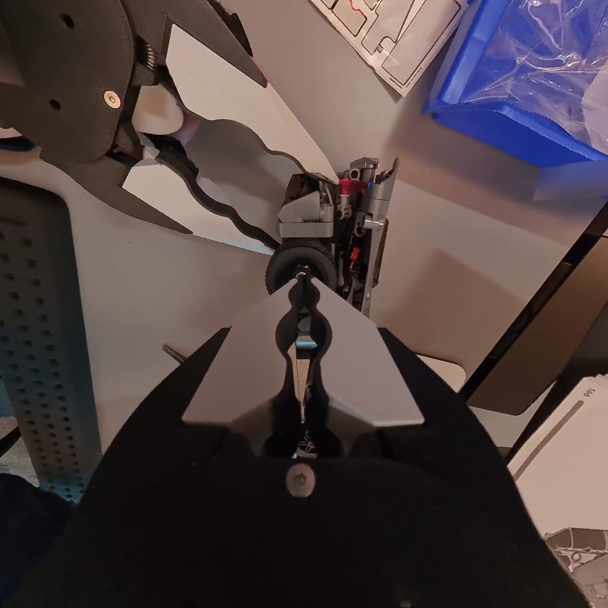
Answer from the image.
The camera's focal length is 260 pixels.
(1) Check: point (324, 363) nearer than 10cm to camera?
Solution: yep
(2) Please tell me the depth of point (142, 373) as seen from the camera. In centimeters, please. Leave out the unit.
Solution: 34.7
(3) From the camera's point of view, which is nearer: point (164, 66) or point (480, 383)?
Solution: point (164, 66)
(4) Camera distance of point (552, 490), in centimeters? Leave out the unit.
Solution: 13.6
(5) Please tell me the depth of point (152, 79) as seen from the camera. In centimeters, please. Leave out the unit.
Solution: 11.0
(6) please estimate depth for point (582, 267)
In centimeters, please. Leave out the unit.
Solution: 27.6
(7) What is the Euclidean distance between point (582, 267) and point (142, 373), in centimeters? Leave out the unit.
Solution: 54.3
